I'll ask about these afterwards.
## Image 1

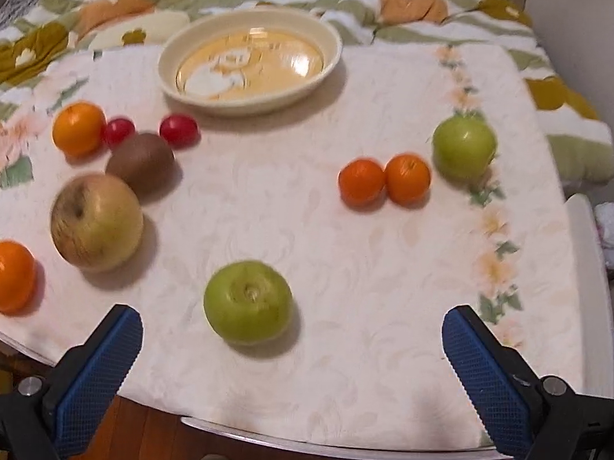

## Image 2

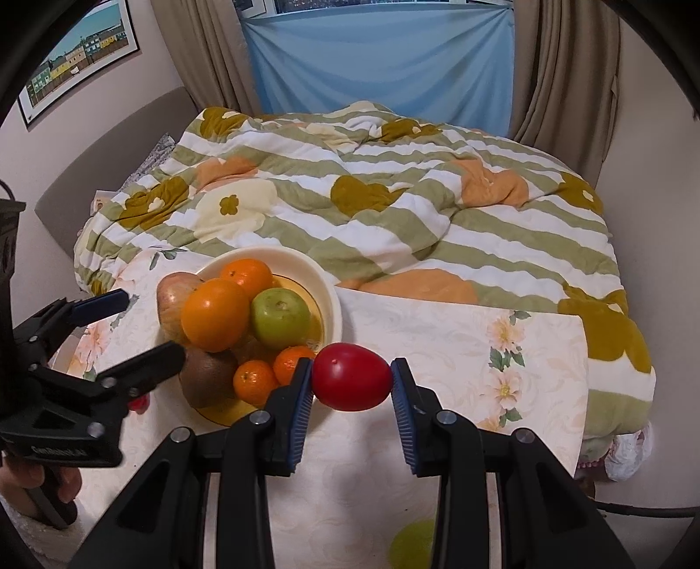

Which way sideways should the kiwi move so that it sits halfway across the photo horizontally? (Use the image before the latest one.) Right.
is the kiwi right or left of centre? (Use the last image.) Left.
